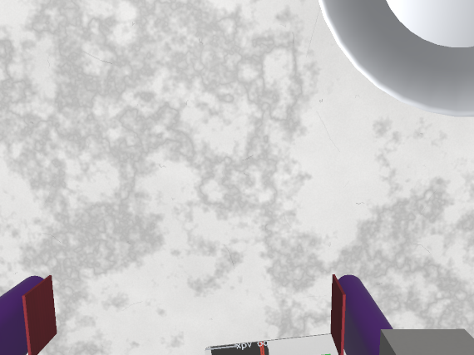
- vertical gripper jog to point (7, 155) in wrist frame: Up: 4.8 centimeters.
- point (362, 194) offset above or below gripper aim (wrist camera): Up: 2.7 centimeters.
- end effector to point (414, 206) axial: 8.0 centimeters.
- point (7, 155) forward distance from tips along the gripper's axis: 8.0 centimeters.
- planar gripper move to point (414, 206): Right: 11.0 centimeters / up: 2.1 centimeters.
